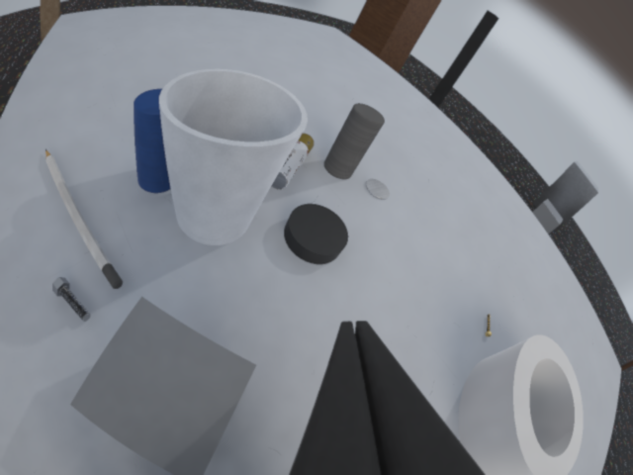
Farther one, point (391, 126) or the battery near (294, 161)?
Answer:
Point (391, 126).
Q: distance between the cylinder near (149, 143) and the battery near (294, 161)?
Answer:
11.1 centimetres.
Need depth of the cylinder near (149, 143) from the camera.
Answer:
14.8 centimetres.
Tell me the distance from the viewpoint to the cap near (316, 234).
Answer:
19.7 centimetres.
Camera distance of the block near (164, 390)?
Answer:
8.1 centimetres.
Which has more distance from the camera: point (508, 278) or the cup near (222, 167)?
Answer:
Point (508, 278).
